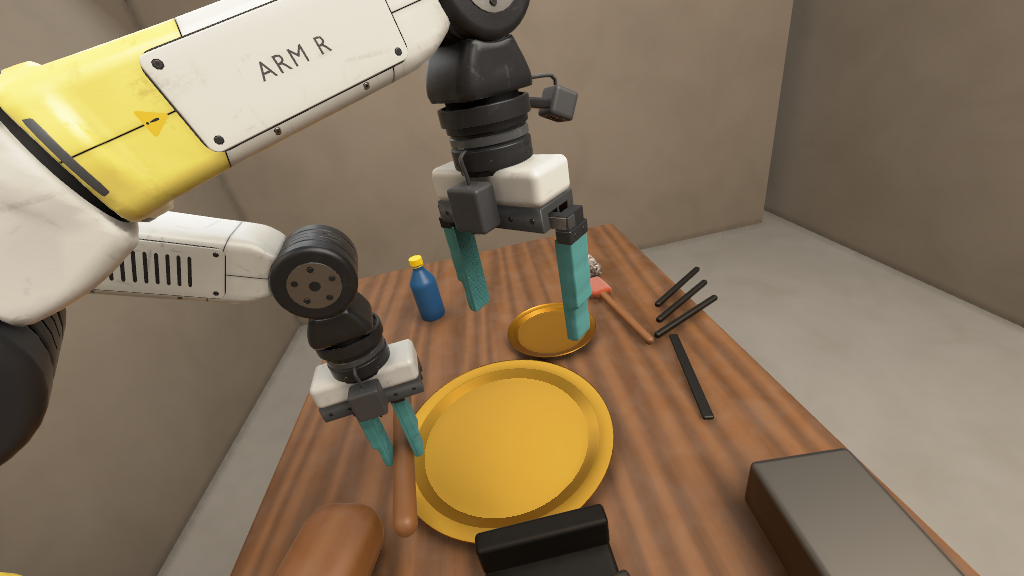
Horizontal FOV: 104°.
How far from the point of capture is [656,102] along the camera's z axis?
93.79 inches

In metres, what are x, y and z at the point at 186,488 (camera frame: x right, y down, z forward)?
(-1.294, 0.797, 1.601)

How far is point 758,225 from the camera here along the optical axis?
2.85m

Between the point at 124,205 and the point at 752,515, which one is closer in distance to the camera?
the point at 124,205

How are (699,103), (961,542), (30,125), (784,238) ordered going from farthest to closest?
1. (784,238)
2. (699,103)
3. (961,542)
4. (30,125)

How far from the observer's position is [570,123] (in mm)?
2372

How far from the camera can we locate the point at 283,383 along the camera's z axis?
7.335 feet

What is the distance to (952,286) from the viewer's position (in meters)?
1.90

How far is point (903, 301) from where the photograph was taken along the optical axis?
1928 mm

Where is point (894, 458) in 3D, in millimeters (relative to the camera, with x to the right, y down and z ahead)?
(1242, 554, 1308)

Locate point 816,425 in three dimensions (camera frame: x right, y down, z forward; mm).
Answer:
(458, 207, 606)

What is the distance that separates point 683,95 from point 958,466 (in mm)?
2072

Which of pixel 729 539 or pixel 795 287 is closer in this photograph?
pixel 729 539

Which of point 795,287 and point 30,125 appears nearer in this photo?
point 30,125

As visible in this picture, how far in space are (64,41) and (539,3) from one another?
197.8 centimetres

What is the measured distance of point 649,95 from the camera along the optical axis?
2.36 meters

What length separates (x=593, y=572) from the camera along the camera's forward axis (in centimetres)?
47.5

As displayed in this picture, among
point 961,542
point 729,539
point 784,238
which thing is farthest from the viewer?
point 784,238

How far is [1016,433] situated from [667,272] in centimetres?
149.8

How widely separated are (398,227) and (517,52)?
237.9cm

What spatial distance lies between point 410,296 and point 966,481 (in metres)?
1.76

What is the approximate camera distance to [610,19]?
2147 mm

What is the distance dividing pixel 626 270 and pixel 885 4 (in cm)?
211.7
